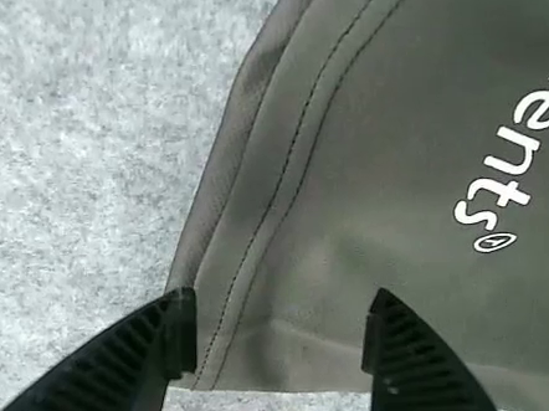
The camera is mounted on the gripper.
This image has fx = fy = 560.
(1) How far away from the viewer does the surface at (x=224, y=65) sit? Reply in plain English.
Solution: The depth at the surface at (x=224, y=65) is 14.5 cm.
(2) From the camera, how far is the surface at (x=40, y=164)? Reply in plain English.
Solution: The picture puts the surface at (x=40, y=164) at a depth of 15.3 cm.
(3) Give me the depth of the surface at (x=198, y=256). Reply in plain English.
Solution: The distance between the lens and the surface at (x=198, y=256) is 15.8 cm.
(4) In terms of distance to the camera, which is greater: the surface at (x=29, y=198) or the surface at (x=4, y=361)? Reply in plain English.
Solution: Of the surface at (x=29, y=198) and the surface at (x=4, y=361), the one with the larger depth is the surface at (x=4, y=361).
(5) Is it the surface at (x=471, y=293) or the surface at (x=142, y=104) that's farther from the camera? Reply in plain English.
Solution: From the camera's viewpoint, the farther of the surface at (x=471, y=293) and the surface at (x=142, y=104) is the surface at (x=471, y=293).
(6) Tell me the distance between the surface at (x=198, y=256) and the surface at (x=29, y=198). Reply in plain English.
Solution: The real-world distance between the surface at (x=198, y=256) and the surface at (x=29, y=198) is approximately 5.2 cm.
